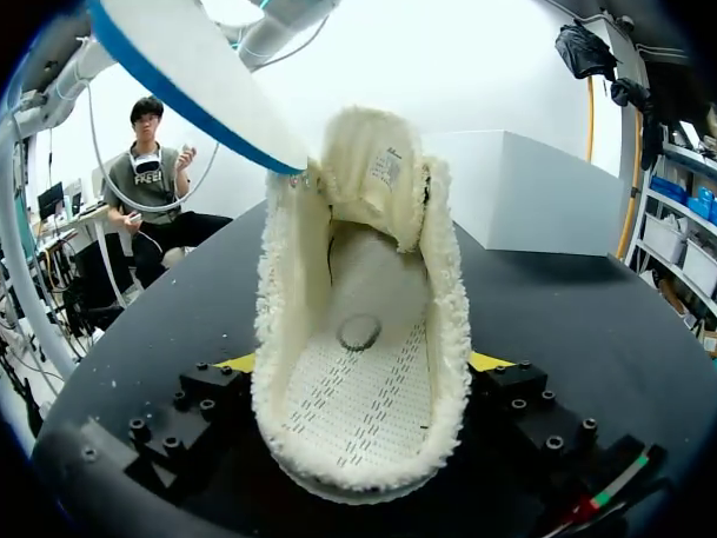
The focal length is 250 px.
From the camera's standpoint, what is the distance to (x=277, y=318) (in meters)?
0.083

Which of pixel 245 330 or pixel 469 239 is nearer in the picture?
pixel 245 330

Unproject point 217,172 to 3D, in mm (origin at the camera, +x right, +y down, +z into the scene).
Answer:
(-965, -651, 1398)

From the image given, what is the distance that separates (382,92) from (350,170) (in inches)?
53.74

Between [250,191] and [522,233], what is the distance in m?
1.598

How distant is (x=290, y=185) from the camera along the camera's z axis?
0.109 m

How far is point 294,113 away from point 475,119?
1070 mm

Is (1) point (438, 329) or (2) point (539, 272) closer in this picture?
(1) point (438, 329)

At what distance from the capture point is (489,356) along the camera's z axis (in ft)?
0.416

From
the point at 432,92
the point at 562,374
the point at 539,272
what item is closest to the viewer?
the point at 562,374

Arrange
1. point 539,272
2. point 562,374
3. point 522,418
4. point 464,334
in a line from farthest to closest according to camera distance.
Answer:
point 539,272 > point 562,374 > point 464,334 > point 522,418

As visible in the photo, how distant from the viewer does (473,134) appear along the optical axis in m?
0.262

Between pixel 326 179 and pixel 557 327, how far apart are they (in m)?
0.203

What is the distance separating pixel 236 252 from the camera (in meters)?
0.247

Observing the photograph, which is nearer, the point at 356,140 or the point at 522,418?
the point at 522,418

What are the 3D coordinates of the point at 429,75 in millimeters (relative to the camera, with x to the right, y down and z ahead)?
(395, -1108, 1060)

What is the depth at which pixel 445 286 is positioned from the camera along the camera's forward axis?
0.288 feet

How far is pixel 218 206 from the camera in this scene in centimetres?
152.2

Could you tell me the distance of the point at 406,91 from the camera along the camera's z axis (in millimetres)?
1126

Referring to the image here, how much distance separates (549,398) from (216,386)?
0.108 metres

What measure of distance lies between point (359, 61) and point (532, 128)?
1.146 meters

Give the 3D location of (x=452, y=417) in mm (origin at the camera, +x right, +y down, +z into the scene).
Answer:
(27, 44, 60)

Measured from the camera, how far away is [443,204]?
9.7 cm
